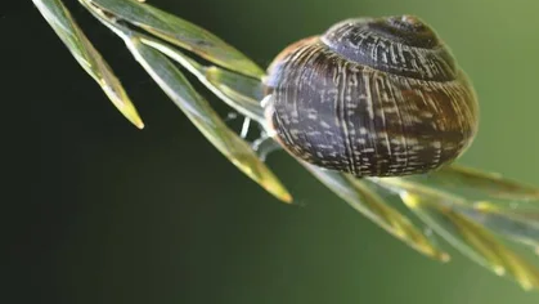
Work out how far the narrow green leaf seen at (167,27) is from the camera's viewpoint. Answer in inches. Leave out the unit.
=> 3.5
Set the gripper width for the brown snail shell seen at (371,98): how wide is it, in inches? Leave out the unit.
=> 0.8
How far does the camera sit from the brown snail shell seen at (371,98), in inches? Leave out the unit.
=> 3.9
